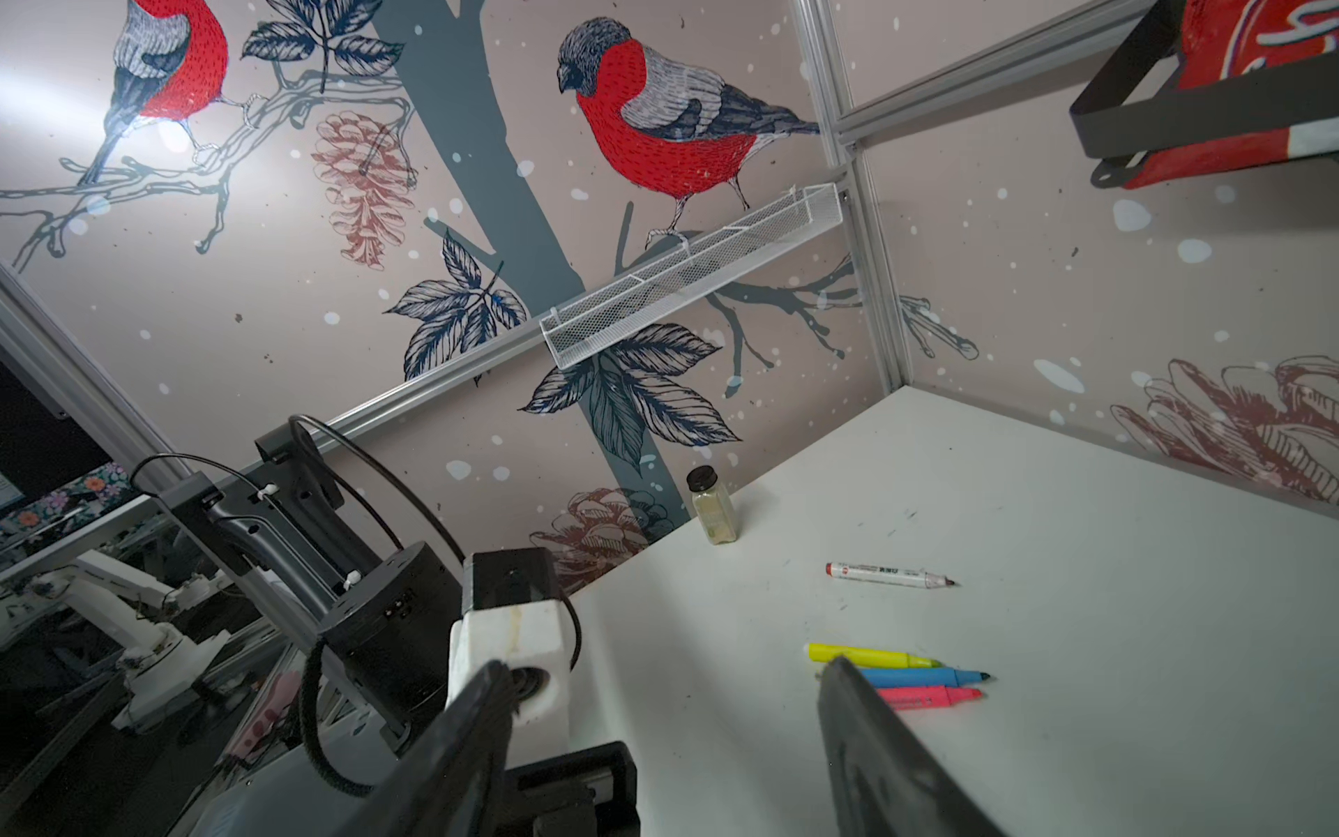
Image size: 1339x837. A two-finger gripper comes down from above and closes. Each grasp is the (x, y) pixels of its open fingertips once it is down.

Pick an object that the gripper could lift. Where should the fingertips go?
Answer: [[918, 648], [925, 721]]

